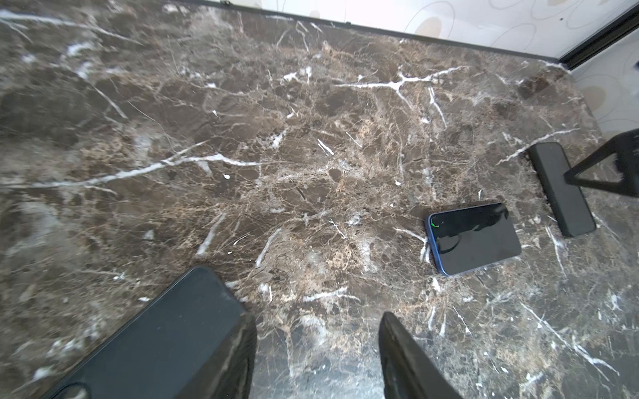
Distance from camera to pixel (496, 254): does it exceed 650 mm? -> No
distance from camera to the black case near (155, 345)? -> 178 mm
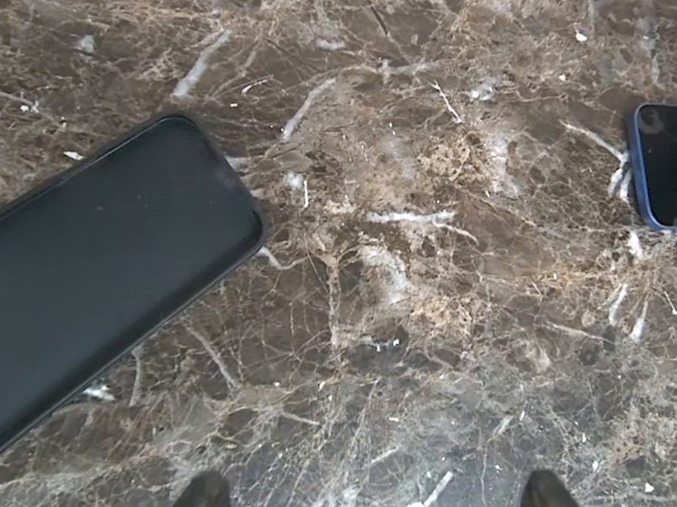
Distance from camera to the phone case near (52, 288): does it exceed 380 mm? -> No
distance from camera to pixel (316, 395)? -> 260 mm
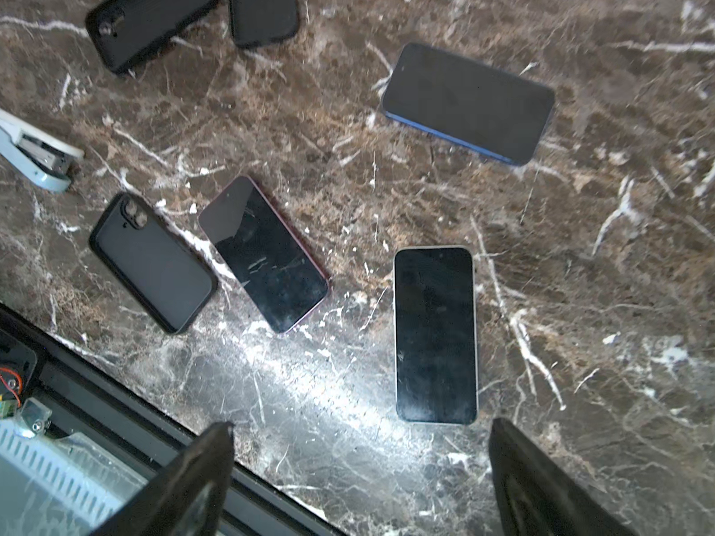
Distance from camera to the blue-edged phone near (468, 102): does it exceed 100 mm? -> Yes
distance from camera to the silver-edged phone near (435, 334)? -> 266 mm
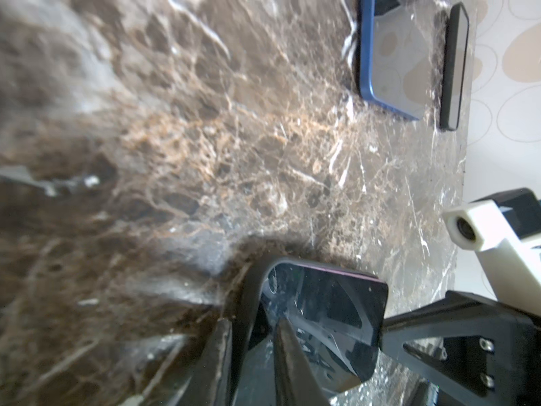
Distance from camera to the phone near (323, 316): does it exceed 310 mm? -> No
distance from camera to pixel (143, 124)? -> 69 mm
